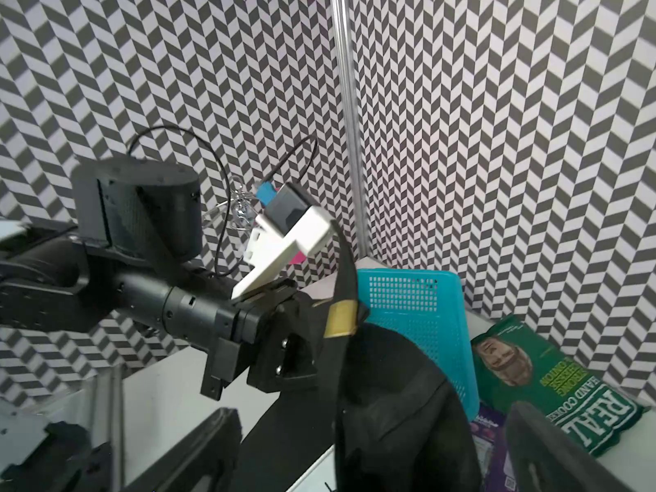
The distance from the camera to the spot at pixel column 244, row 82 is 63 centimeters.
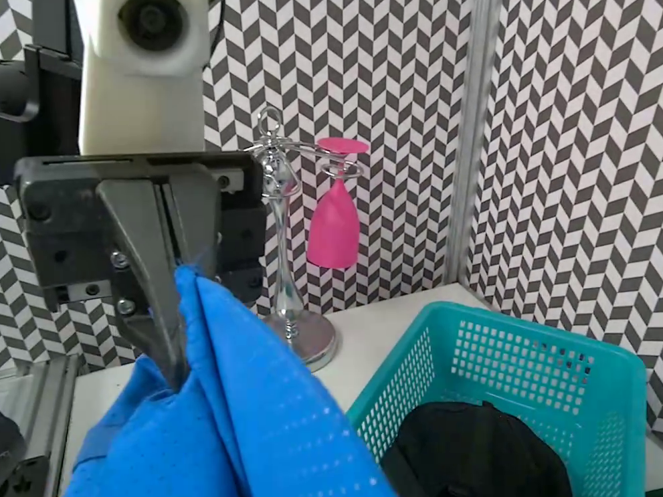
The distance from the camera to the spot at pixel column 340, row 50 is 68 centimeters.
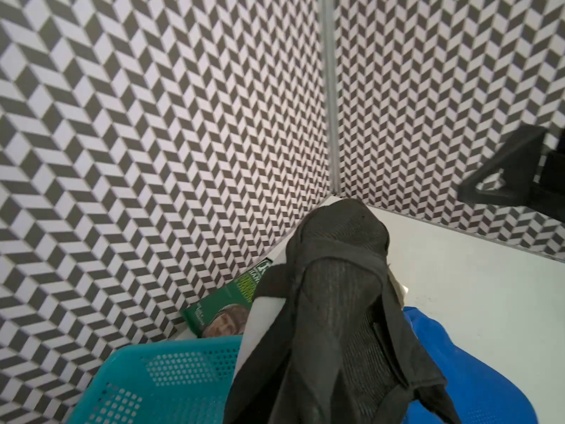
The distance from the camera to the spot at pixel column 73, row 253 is 40 centimeters.
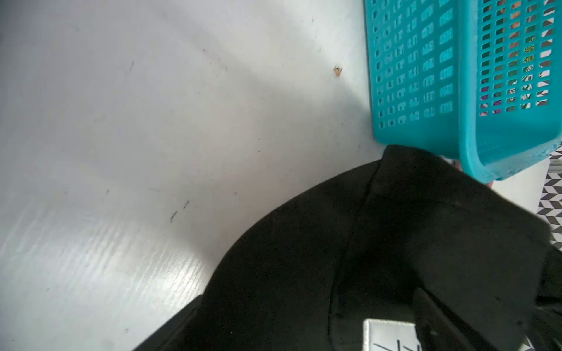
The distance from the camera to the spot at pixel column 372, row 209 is 11 centimeters.
